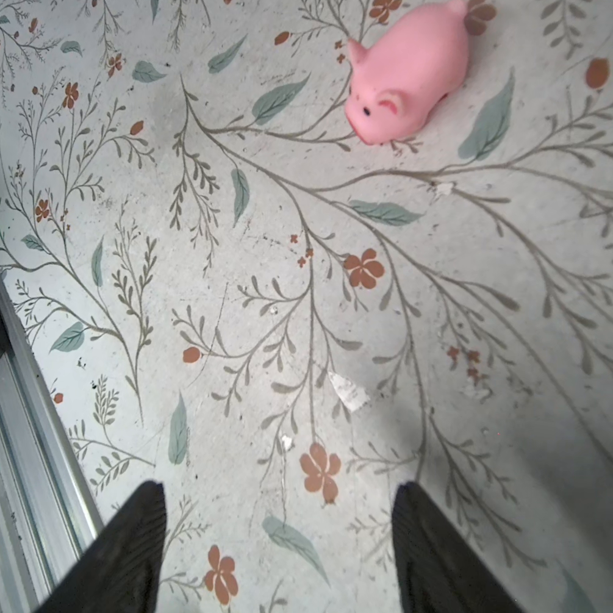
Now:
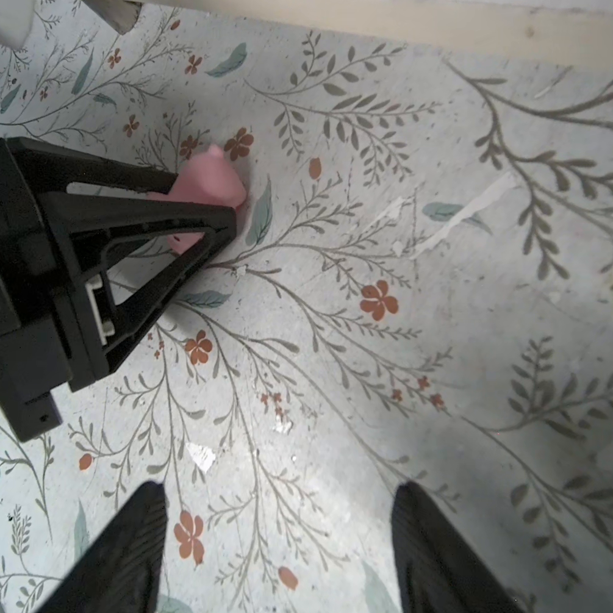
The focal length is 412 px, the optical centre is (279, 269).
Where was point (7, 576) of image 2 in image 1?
[87, 441]
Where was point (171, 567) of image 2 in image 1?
[291, 495]
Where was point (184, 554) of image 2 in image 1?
[311, 487]
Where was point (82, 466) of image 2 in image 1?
[186, 358]
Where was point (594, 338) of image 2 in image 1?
out of view
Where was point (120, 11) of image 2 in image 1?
out of view
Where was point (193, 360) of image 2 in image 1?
[353, 281]
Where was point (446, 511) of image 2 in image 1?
out of view
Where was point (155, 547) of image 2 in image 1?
on the gripper
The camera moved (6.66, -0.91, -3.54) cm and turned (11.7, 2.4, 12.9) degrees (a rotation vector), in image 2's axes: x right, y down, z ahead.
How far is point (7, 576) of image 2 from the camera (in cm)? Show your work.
Match in image 1: (87, 441)
Lens distortion: small, but non-square pixels can throw off triangulation
Estimated depth ≈ 23.1 cm
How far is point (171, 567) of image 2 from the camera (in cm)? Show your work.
Match in image 1: (291, 495)
Lens distortion: small, but non-square pixels can throw off triangulation
Estimated depth ≈ 17.6 cm
